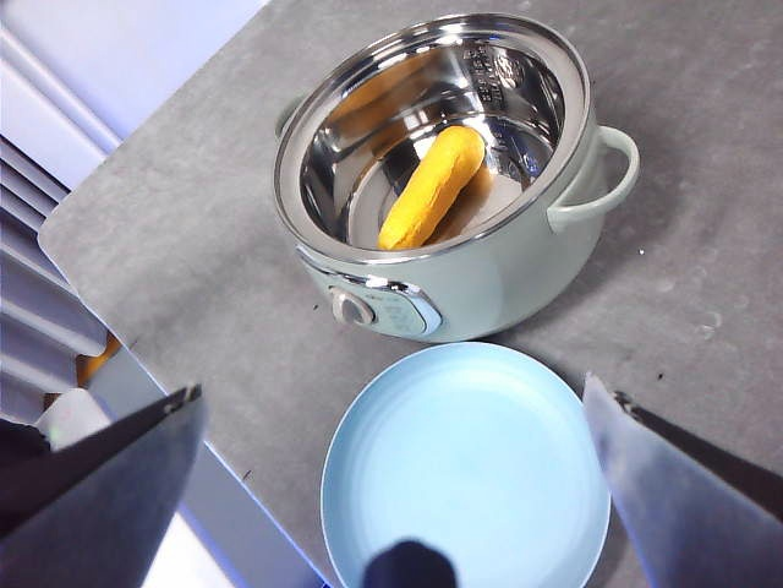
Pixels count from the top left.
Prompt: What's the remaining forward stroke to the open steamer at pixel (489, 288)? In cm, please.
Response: 23.5cm

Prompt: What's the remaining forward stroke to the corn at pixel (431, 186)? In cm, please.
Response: 32.0cm

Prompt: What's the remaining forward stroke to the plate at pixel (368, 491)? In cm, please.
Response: 21.4cm

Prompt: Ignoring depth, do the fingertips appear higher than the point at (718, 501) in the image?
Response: Yes

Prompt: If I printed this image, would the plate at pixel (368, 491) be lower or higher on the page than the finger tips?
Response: Lower

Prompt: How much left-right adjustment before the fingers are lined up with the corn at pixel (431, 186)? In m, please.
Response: 0.024m right

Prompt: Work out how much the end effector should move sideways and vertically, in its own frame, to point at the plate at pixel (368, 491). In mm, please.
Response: 24mm left, then 215mm down

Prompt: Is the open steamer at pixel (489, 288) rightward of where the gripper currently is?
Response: Yes

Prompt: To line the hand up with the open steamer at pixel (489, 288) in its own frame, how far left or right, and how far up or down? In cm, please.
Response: 6.1cm right, then 6.1cm down

